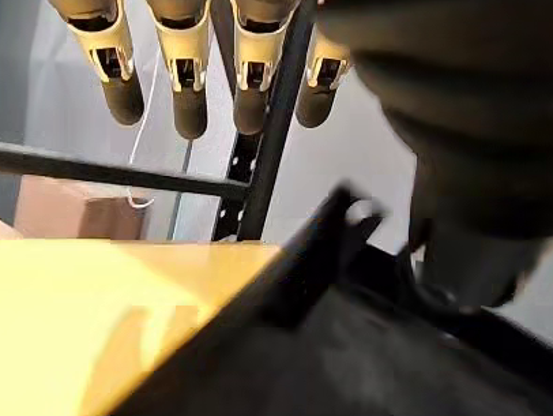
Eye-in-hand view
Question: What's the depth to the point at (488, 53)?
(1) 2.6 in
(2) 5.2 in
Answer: 1

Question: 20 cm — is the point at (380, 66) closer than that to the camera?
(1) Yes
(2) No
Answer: 1

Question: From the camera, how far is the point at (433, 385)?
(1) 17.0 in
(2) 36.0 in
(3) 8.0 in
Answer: 3

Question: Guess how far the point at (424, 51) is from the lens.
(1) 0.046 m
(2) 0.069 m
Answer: 2

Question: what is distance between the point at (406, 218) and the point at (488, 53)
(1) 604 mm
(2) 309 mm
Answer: 1

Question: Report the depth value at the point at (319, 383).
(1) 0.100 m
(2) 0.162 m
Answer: 2

